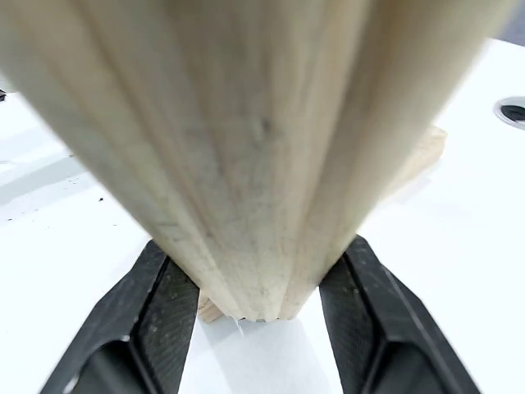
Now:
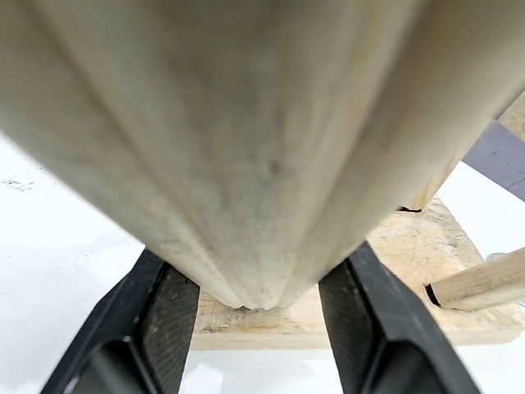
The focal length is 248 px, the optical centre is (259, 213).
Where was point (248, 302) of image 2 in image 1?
on the gripper
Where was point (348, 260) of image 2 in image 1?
on the gripper
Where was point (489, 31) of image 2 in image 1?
out of view
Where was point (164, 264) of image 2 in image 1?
on the gripper
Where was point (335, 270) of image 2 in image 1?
on the gripper
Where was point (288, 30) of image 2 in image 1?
out of view
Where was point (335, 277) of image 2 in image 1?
on the gripper
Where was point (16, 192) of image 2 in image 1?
hidden
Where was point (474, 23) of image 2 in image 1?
out of view
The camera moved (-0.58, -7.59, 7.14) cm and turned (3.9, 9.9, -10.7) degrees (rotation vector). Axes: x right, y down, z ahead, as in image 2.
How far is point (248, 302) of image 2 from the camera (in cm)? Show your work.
Match in image 1: it moves with the camera, so can't triangulate
Depth by eye ≈ 9.2 cm
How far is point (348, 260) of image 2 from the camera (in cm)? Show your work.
Match in image 1: it moves with the camera, so can't triangulate
Depth by eye ≈ 6.7 cm
